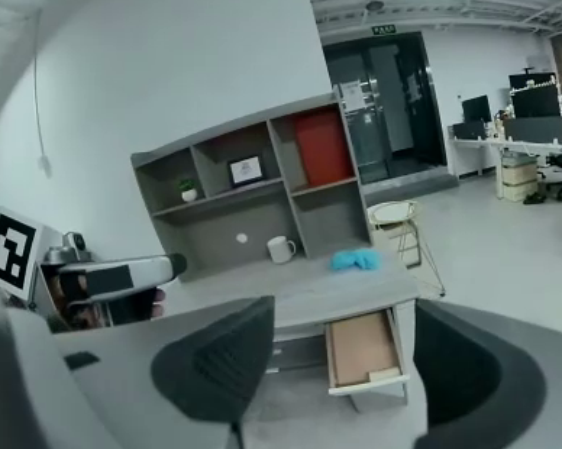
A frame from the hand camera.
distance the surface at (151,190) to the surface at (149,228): 10.3 in.
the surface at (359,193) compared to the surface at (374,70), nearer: The surface at (359,193).
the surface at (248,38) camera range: 29.2 in.
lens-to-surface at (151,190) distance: 38.6 in.
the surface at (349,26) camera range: 86.8 in.
